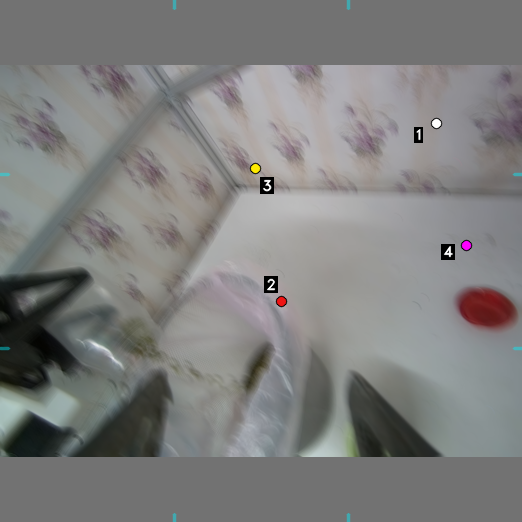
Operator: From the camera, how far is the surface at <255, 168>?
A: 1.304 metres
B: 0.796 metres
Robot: B
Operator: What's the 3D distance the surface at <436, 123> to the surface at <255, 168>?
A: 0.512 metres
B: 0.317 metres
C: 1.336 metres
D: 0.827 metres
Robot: A
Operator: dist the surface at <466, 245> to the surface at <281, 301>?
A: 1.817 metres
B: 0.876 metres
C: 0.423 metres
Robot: C
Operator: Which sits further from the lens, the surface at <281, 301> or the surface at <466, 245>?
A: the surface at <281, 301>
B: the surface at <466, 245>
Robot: B
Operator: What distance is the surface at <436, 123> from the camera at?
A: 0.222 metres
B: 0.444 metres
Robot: B
